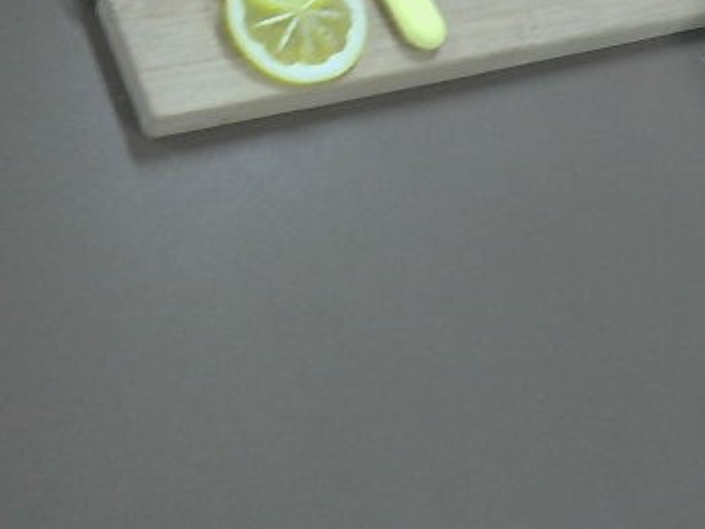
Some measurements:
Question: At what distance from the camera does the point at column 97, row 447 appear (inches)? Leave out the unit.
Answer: 12.4

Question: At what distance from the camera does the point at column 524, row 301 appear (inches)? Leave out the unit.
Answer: 15.5

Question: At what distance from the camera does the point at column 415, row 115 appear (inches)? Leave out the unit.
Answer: 16.2

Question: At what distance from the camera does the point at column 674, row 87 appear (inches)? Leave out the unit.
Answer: 18.8

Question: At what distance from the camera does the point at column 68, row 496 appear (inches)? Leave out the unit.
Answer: 12.1

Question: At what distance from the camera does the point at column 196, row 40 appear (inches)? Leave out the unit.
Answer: 14.4

